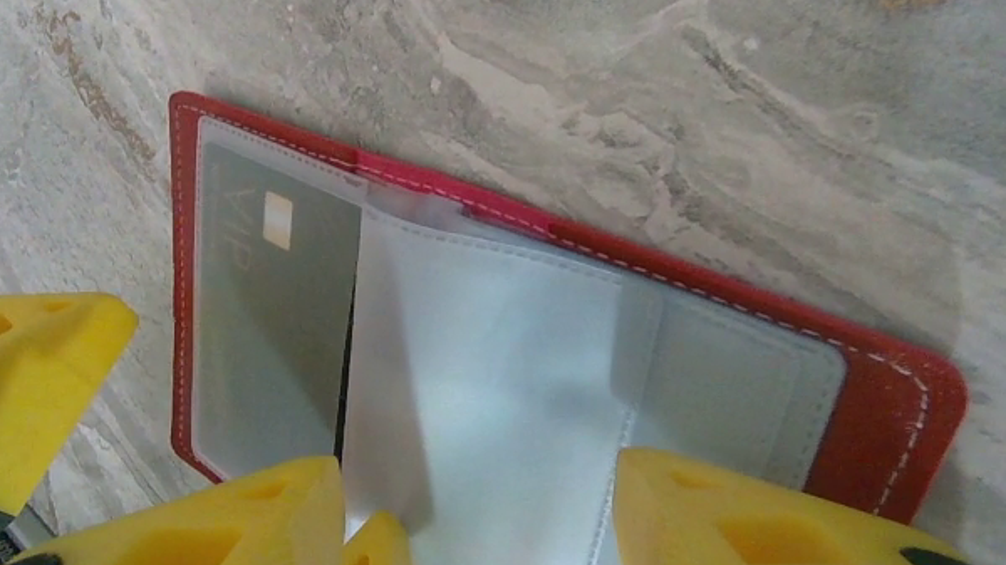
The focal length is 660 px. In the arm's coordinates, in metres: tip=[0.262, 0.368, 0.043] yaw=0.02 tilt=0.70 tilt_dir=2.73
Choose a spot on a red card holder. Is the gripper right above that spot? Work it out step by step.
Red card holder: at (902, 398)
Going straight down, the gripper lands at: (558, 424)
Offset right in the picture: about 0.048 m
Offset up in the picture: about 0.016 m
Picture right, in the arm's axes = (cos(yaw), sin(yaw)) = (cos(0.02), sin(0.02)) = (1.000, 0.020)
Picture up, in the arm's axes = (-sin(yaw), cos(yaw)) = (-0.020, 1.000)
Move = offset right * picture right + offset up * picture up = 0.048 * (1.000, 0.020) + 0.016 * (-0.020, 1.000) = (0.048, 0.017) m
New position = tip + move = (0.262, 0.368) + (0.048, 0.017) = (0.310, 0.385) m
Length of the move = sqrt(0.048^2 + 0.017^2) = 0.051 m
Lined up (within 0.02 m)? 0.051 >= 0.02, so no
